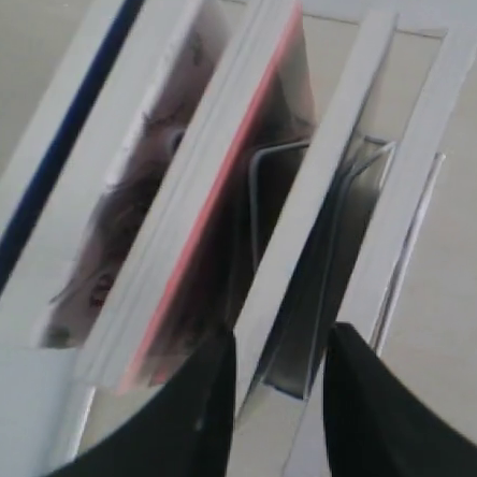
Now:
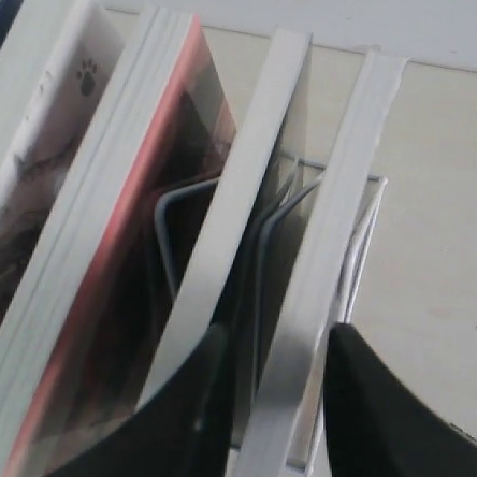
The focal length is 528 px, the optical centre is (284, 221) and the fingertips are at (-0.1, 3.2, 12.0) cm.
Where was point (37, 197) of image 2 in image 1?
[154, 149]
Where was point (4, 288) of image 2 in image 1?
[125, 223]
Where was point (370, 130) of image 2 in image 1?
[441, 109]
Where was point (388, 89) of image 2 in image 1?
[461, 70]
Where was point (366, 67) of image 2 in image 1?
[443, 49]
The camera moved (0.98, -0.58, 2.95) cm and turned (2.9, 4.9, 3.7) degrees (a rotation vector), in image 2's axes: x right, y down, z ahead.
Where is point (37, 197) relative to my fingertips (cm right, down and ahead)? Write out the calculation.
Same point in image 1: (154, 149)
Lens distortion: small
Without the rotation = (154, 149) rotated by (-2.9, -4.9, -3.7) degrees = (102, 185)
Disparity in x = 102 - 37 = 65 px
Pixels from centre = 102 - 284 = -182 px
Depth = (focal length * move right - pixels from centre * move ahead) / disparity = (528 * 0.98 - (-182) * 2.95) / 65 = (517.44 - (-536.9)) / 65 = 1054.34 / 65 = 16.2 cm
Right of the camera = (x - centre x) * depth / focal length = (37 - 284) * 16.2 / 528 = -7.6 cm
Down from the camera = (y - centre y) * depth / focal length = (197 - 221) * 16.2 / 528 = -0.7 cm
From the fingertips = (right, down, depth) - fingertips = (-7.6, -0.7, 16.2) - (-0.1, 3.2, 12.0) = (-7.5, -3.9, 4.2) cm
If I closed now, would that point be between the fingertips? no
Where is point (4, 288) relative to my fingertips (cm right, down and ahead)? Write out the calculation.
Same point in image 1: (125, 223)
Lens distortion: small
Without the rotation = (125, 223) rotated by (-2.9, -4.9, -3.7) degrees = (75, 262)
Disparity in x = 75 - 4 = 71 px
Pixels from centre = 75 - 284 = -209 px
Depth = (focal length * move right - pixels from centre * move ahead) / disparity = (528 * 0.98 - (-209) * 2.95) / 71 = (517.44 - (-616.55)) / 71 = 1133.99 / 71 = 16.0 cm
Right of the camera = (x - centre x) * depth / focal length = (4 - 284) * 16.0 / 528 = -8.5 cm
Down from the camera = (y - centre y) * depth / focal length = (288 - 221) * 16.0 / 528 = 2.0 cm
From the fingertips = (right, down, depth) - fingertips = (-8.5, 2.0, 16.0) - (-0.1, 3.2, 12.0) = (-8.4, -1.2, 4.0) cm
If I closed now, would that point be between the fingertips? no
